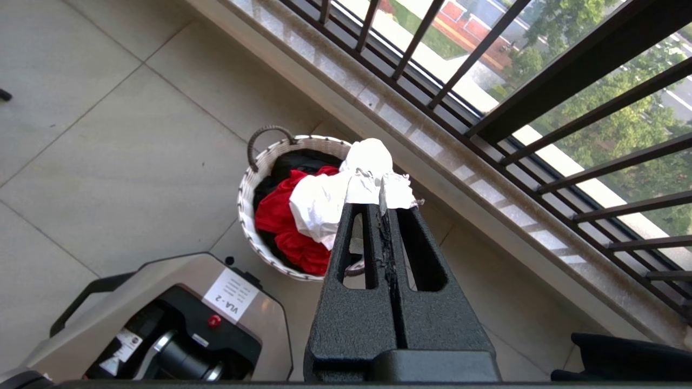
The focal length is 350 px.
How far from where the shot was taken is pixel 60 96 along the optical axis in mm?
949

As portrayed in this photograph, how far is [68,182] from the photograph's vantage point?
0.918 m

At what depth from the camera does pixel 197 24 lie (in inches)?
40.38

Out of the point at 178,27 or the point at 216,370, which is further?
the point at 178,27

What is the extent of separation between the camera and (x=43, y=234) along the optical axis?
89.4 centimetres

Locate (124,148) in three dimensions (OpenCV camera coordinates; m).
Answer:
(-0.605, -0.132, 0.945)

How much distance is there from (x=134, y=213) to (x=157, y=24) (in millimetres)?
560

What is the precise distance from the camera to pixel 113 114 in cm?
95.6

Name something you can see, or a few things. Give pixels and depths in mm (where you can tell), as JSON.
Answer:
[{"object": "white garment", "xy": [325, 199], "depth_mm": 634}, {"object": "laundry basket", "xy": [246, 189]}]

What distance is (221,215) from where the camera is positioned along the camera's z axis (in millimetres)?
943

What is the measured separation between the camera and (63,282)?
2.888 ft

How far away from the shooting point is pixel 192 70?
3.282 feet

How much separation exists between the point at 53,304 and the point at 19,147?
1.400 feet

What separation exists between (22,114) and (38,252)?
0.377m

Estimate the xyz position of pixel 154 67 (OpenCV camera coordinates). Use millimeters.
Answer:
(-546, -370, 989)

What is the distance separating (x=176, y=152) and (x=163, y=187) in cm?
10.2
